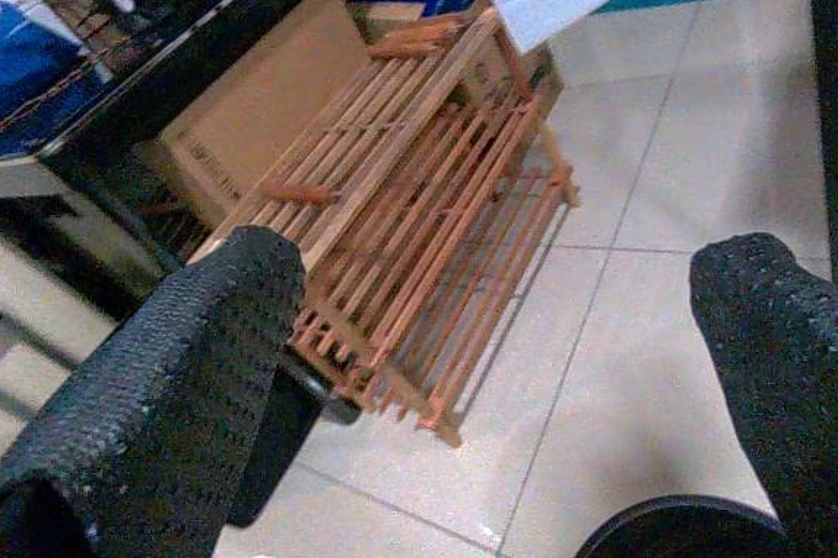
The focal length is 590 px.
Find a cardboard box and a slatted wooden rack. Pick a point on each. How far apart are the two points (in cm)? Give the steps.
Cardboard box: at (216, 149), depth ≈ 94.5 cm
Slatted wooden rack: at (410, 208), depth ≈ 103.1 cm
Difference in the image plane ≈ 31.8 cm
Depth difference = 103.1 - 94.5 = 8.6 cm
Straight-line distance = √(difference in the image plane² + depth difference²) = √(31.8² + 8.6²) = 32.9 cm
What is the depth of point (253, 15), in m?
0.98
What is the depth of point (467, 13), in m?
1.00
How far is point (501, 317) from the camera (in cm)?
110.7
